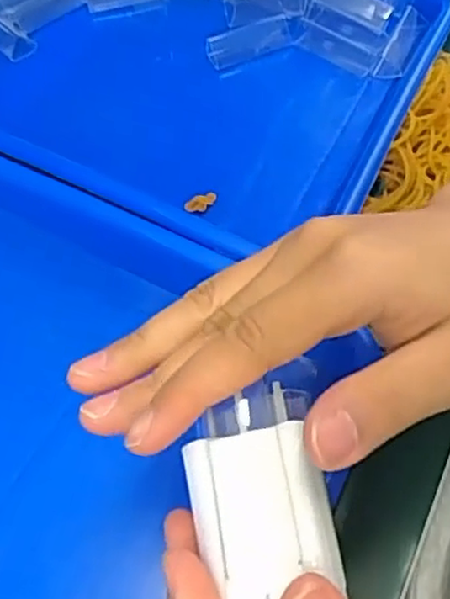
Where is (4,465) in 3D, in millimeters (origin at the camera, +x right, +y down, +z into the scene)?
(-95, 70, 306)

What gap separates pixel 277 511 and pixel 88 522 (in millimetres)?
128

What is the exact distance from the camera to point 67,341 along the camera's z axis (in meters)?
0.332

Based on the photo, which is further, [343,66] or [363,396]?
[343,66]

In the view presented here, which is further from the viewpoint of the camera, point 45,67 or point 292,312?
point 45,67

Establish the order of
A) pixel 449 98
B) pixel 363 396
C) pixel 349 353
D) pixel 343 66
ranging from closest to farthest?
1. pixel 363 396
2. pixel 349 353
3. pixel 449 98
4. pixel 343 66

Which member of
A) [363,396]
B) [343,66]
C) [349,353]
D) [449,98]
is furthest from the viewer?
[343,66]

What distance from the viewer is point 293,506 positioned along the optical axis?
194 millimetres

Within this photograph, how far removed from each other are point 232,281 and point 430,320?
6.4 centimetres

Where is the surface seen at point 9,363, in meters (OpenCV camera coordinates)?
(-0.102, 0.029, 0.329)

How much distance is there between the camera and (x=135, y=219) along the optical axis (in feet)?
1.084

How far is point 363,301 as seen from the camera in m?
0.197

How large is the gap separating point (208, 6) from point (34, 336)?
25.2 centimetres

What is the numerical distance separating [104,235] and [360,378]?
0.183m

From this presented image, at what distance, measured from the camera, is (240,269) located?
0.739 ft

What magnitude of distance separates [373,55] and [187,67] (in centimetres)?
12.3

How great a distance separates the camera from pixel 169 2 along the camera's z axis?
44.6 centimetres

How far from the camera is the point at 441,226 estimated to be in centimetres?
22.2

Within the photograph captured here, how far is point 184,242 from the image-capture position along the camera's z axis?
0.326 metres

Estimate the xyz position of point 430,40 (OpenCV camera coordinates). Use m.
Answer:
(0.131, -0.164, 0.398)

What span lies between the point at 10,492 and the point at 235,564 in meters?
0.146

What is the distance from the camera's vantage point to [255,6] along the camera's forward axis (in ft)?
1.377
